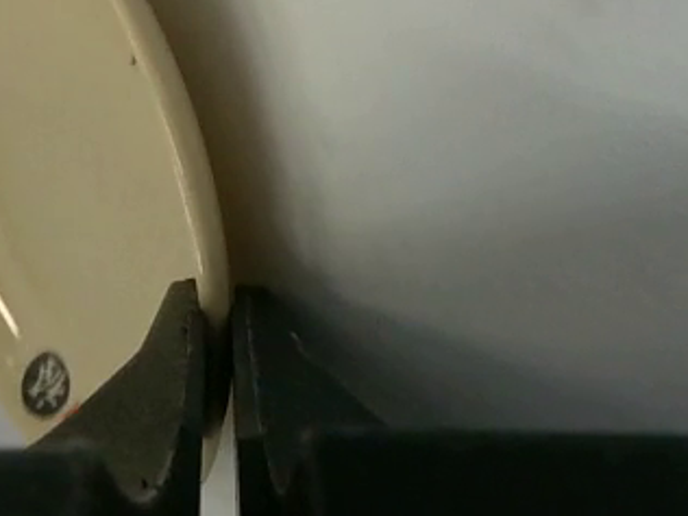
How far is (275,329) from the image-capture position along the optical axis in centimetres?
12.1

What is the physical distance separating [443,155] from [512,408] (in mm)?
31

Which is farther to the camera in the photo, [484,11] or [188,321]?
[188,321]

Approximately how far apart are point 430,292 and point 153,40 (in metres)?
0.054

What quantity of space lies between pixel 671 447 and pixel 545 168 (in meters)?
0.054

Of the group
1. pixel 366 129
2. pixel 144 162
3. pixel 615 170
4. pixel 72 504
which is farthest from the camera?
pixel 144 162

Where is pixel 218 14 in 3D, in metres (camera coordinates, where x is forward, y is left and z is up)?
(0.124, 0.019, 0.036)

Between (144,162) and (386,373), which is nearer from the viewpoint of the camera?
(386,373)

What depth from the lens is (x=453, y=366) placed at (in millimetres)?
110

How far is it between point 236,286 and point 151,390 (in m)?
0.048

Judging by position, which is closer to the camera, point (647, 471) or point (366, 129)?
point (647, 471)

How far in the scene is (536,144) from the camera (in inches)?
3.49

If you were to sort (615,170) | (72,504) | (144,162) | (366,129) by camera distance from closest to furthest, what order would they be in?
(72,504) < (615,170) < (366,129) < (144,162)

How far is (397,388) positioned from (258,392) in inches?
1.13

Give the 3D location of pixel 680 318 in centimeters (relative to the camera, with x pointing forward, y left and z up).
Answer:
(8.4, -3.0, -0.5)

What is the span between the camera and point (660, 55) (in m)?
0.076

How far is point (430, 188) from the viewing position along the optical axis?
102 millimetres

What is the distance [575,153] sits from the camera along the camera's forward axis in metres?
0.086

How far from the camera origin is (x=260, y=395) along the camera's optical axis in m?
0.098

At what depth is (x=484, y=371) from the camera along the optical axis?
0.348 ft

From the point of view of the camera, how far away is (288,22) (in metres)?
0.112

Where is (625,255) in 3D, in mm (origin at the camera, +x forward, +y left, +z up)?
(86, -26, 0)
